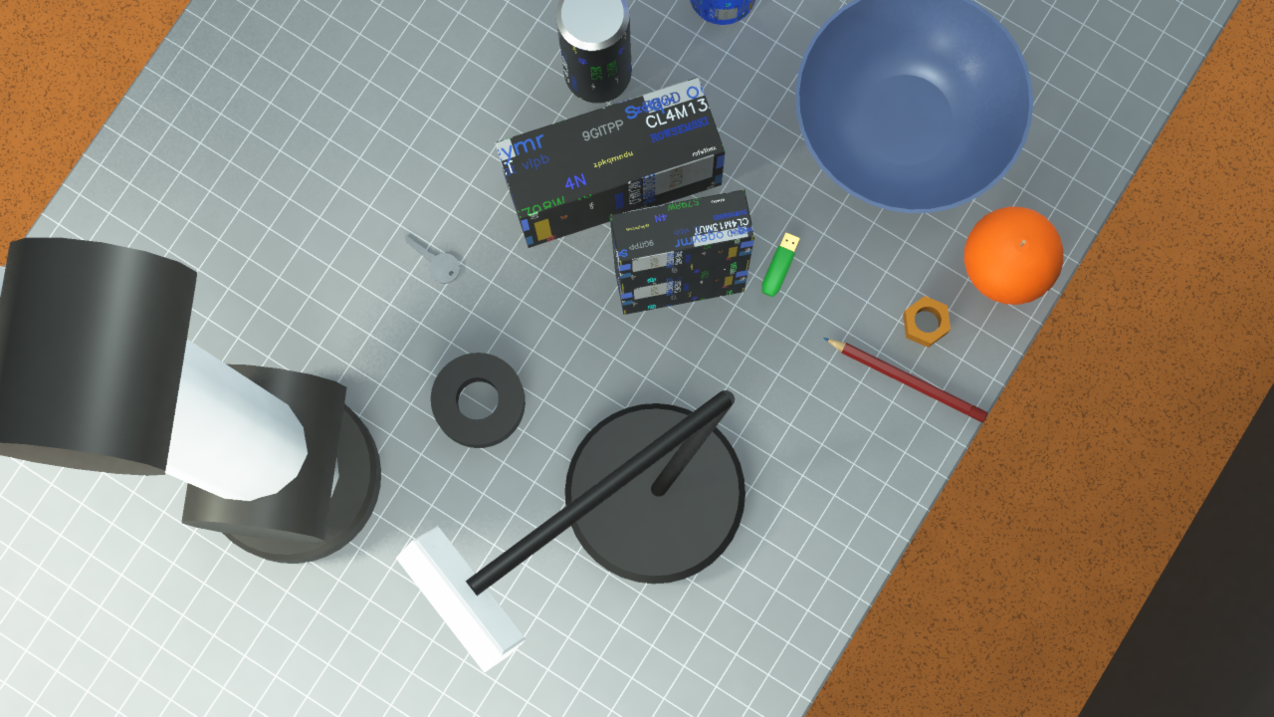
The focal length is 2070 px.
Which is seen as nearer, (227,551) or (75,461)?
(75,461)

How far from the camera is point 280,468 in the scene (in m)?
1.363

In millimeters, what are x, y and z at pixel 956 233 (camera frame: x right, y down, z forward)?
(246, -96, 1596)

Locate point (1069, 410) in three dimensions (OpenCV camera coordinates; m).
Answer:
(0.519, 0.063, 2.492)

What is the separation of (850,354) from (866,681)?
0.952m

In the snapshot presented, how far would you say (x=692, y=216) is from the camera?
4.649 feet

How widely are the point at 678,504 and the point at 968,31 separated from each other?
425 mm

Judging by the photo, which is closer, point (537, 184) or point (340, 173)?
point (537, 184)

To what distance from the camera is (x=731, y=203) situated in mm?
1418

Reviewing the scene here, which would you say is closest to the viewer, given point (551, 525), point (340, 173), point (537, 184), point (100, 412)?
point (100, 412)

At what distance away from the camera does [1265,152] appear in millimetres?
2548

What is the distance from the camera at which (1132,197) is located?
8.331 feet

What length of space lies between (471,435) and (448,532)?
0.075 metres

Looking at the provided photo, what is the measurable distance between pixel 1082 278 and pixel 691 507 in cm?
112.0

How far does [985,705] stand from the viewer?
95.66 inches

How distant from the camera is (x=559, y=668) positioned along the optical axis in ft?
5.048

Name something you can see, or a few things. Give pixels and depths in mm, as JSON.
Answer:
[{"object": "bowl", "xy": [914, 102], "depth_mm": 1611}, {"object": "nut", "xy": [934, 309], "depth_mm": 1571}]

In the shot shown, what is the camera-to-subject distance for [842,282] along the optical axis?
1.590 meters
